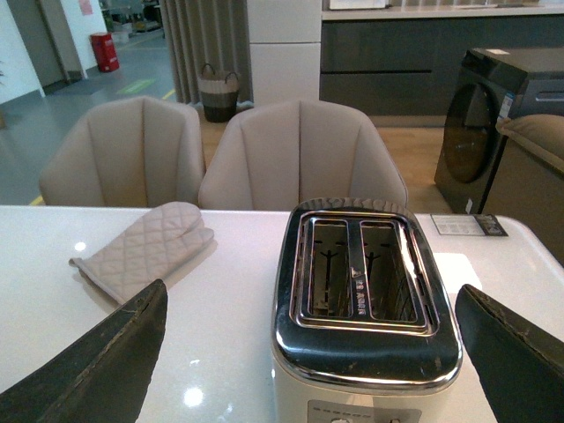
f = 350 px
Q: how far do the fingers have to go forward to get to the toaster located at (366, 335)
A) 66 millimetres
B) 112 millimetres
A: B
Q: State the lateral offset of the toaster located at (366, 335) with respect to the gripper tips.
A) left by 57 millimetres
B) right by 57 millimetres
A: B
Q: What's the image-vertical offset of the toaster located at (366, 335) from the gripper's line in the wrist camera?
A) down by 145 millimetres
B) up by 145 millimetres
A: A
